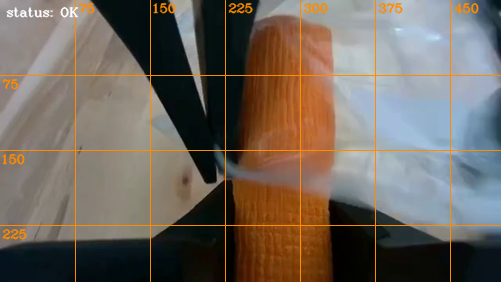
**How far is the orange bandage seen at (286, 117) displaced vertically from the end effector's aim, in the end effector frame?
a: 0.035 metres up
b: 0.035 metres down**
a

